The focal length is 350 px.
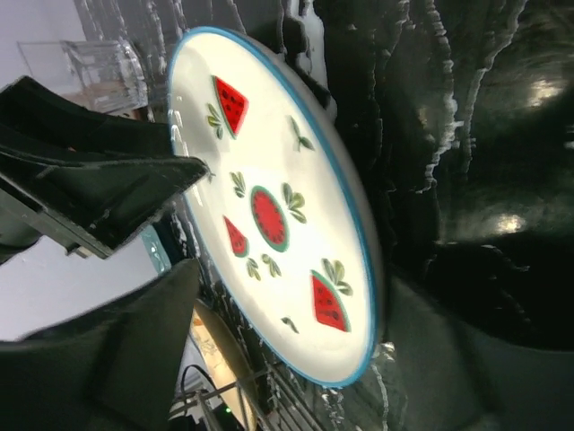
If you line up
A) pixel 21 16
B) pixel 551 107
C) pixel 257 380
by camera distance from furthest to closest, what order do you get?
pixel 21 16 > pixel 257 380 > pixel 551 107

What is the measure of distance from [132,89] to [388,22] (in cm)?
31.7

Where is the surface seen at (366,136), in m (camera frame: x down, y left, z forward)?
(-0.031, -0.029, 0.133)

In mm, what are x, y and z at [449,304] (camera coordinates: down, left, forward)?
(23, -42, 92)

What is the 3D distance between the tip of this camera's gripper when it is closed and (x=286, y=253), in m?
0.061

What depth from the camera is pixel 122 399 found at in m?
0.078

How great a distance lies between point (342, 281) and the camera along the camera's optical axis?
16.4 cm

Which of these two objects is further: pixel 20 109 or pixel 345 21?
pixel 20 109

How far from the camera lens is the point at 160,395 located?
0.100 m

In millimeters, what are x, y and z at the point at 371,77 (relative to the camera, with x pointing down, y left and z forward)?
(-49, -28, 120)

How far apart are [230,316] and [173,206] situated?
0.157 meters

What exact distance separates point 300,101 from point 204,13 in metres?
0.125

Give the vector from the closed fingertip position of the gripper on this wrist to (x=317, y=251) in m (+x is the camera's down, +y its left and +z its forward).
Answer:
(-0.003, -0.015, 0.029)

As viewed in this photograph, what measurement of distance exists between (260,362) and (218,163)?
0.805ft

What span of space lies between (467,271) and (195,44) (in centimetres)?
15.9

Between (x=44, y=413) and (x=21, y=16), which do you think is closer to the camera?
(x=44, y=413)

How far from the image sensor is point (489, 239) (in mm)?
107

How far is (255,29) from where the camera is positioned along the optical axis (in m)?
0.164

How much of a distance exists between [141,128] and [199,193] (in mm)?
64

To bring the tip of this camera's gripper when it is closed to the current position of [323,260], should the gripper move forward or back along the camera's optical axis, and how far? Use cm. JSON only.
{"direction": "forward", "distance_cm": 2.6}

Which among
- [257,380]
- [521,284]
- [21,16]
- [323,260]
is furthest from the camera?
[21,16]

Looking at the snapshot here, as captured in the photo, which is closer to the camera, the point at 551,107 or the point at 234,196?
the point at 551,107

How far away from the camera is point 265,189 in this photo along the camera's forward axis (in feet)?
0.662

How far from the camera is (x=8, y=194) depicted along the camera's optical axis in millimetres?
190

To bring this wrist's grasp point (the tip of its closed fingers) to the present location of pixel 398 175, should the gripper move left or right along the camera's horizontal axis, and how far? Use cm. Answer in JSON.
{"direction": "right", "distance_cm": 4.1}

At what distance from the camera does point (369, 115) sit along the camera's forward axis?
128 mm

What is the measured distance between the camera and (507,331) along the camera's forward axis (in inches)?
2.85
